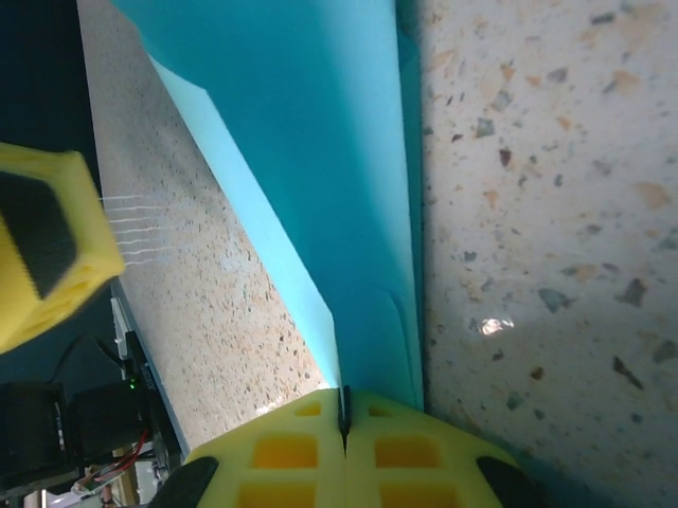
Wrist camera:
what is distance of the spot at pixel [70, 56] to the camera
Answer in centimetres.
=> approx. 52.3 centimetres
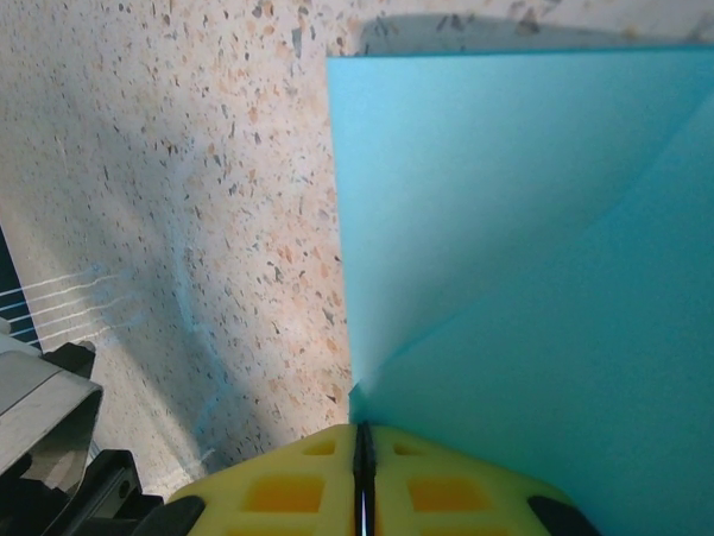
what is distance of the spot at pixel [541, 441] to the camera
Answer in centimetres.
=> approx. 6.4 centimetres
